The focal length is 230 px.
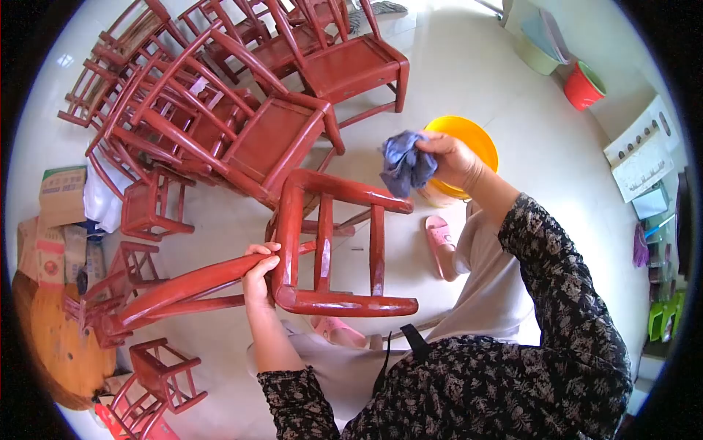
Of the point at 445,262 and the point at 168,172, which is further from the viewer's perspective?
the point at 168,172

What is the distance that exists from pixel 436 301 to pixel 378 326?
23.8 centimetres

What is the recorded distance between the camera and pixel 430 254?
0.81 metres

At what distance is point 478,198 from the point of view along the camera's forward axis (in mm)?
321

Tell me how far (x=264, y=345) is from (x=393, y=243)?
61.7 cm

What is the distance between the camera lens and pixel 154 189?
2.235ft

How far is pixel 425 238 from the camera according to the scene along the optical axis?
0.82 m

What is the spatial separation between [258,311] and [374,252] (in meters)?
0.26

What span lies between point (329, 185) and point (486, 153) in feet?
1.62

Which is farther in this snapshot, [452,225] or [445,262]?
[452,225]

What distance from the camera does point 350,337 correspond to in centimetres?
73.3

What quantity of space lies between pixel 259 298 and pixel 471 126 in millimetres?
706

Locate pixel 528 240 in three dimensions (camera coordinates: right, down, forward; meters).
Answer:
(0.261, 0.026, 0.252)

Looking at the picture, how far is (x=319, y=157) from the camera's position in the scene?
103.6 cm

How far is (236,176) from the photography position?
62.9cm

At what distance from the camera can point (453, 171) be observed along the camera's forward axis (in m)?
0.32

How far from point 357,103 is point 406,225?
60.9cm

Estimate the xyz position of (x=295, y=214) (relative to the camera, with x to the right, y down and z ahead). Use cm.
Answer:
(-9.8, -1.4, 40.4)

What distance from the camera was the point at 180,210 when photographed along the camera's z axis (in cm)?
88.9

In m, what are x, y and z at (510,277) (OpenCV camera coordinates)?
(0.302, 0.103, 0.334)
